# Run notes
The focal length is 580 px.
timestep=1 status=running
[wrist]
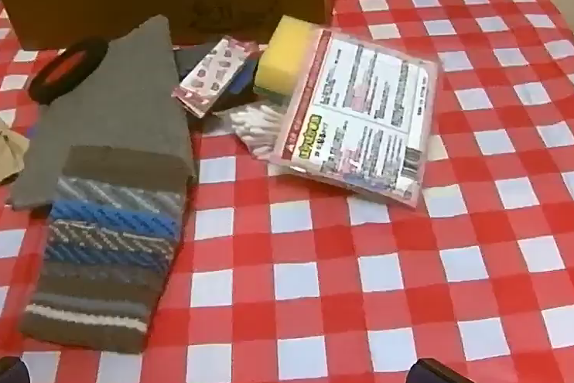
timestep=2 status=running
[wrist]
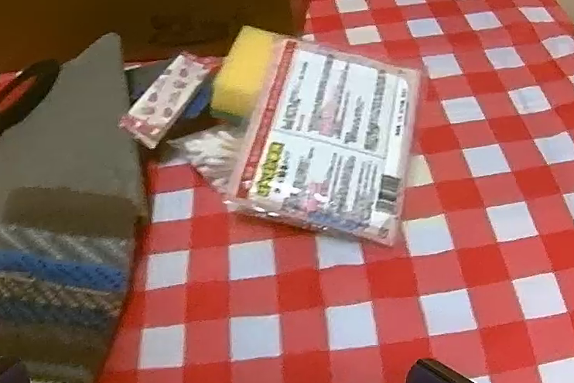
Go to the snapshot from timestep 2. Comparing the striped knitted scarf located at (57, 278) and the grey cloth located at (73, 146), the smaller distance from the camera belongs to the striped knitted scarf.
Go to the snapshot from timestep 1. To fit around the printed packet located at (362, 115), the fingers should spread 10.5 cm.
